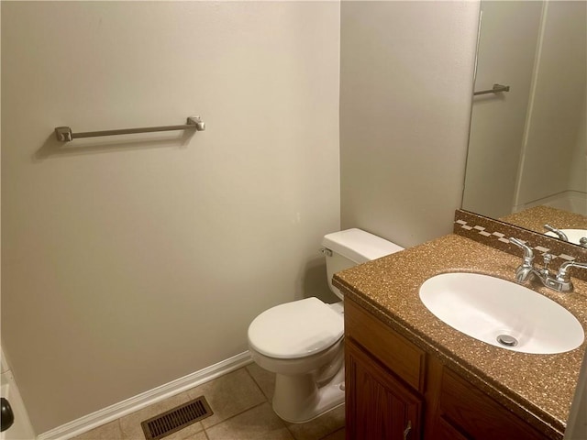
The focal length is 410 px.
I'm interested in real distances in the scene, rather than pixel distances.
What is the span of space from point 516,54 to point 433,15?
0.33m

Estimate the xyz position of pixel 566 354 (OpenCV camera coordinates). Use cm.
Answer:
(60, 29, 89)

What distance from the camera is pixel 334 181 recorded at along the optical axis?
2.10 metres

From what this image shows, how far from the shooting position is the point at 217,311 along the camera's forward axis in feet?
6.50

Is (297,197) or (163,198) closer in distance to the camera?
(163,198)

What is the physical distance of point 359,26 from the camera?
1761 millimetres

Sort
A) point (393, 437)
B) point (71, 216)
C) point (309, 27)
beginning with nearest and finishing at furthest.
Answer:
point (393, 437) < point (71, 216) < point (309, 27)

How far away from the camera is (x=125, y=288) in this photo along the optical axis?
1715mm

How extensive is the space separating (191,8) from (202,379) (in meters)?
1.68

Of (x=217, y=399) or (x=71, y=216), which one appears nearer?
(x=71, y=216)

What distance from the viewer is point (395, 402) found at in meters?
1.16

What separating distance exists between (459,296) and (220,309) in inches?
45.2

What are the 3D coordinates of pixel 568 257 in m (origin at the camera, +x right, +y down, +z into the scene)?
(0.81, 0.11, 1.20)

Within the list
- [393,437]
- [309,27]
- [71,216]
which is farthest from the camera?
[309,27]

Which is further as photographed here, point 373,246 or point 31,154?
point 373,246

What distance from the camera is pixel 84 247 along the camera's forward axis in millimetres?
1579

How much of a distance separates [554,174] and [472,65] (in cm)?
45

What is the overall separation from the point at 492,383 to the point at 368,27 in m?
1.45

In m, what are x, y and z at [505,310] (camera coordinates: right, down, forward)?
(0.63, 0.27, 1.21)

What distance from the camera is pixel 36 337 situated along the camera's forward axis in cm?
159

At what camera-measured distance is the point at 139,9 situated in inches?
56.9

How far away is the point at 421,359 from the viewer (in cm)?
102

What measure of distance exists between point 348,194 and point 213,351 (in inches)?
41.4
